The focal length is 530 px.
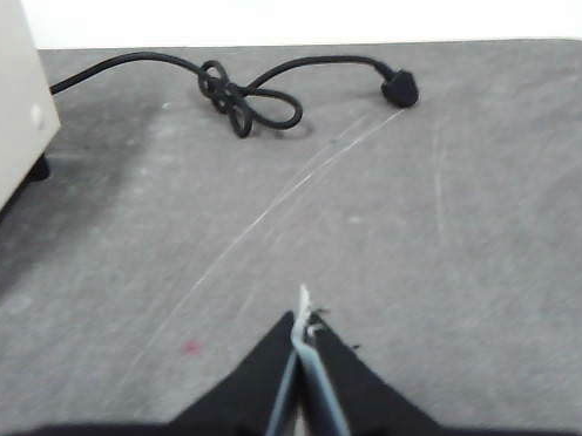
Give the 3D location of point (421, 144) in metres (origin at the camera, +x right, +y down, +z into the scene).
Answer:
(0.116, -0.065, 0.469)

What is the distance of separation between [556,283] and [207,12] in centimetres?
54.1

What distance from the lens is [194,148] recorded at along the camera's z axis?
0.476 m

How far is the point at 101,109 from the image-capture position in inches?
21.51

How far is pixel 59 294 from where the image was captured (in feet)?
1.068

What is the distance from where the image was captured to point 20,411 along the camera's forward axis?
26.0 centimetres

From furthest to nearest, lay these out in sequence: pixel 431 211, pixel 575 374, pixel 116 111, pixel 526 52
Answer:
pixel 526 52, pixel 116 111, pixel 431 211, pixel 575 374

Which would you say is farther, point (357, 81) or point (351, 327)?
point (357, 81)

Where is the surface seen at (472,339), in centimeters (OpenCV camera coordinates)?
(9.9, 6.6, 28.6)

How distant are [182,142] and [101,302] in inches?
8.11

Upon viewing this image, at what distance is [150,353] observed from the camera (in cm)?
28.7

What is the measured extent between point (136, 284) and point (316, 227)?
126 millimetres

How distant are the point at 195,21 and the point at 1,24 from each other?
0.356 meters

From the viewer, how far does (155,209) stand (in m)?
0.398

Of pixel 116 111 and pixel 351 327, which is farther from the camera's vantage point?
pixel 116 111

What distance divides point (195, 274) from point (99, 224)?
95 millimetres

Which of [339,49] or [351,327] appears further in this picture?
[339,49]

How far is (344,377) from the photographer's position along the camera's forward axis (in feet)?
0.301

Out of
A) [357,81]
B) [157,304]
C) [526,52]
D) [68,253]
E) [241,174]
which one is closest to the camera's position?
[157,304]

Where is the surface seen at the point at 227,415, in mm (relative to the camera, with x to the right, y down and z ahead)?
(-10, 30, 80)

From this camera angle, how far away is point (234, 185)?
0.422 m

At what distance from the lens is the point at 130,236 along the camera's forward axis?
371 mm

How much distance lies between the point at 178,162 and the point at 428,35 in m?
0.413
